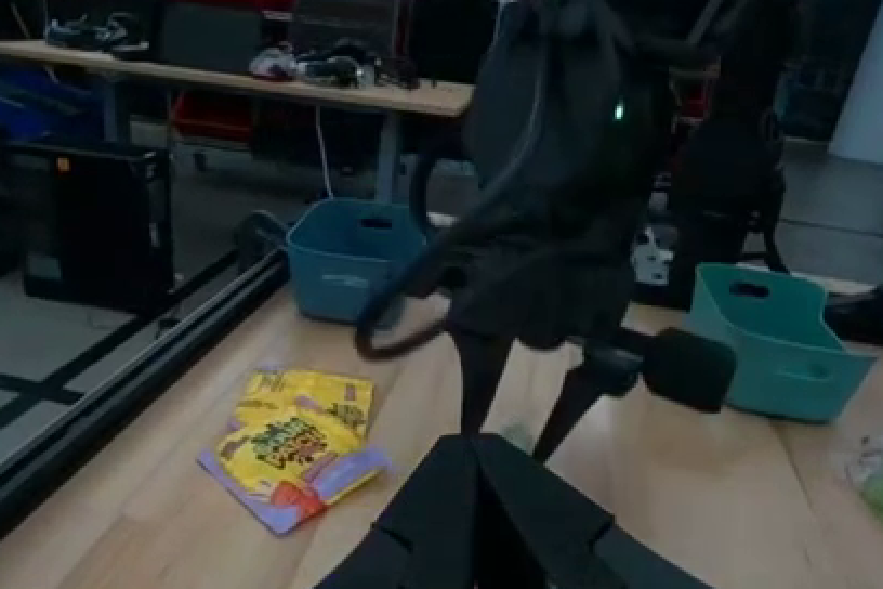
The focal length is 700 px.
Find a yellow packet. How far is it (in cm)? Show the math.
Position in the image: (278, 390)
Edge pixels: (245, 394), (370, 407)
Apparent span = sqrt((370 - 245)**2 + (407 - 394)**2) = 126 px
Physical span ~ 7.7 cm
Distance from the camera = focal length * physical span / apparent span = 700 * 7.7 / 126 = 42.8 cm
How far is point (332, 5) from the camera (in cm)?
285.9
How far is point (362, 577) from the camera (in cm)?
6.4
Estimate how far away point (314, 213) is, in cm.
62.9
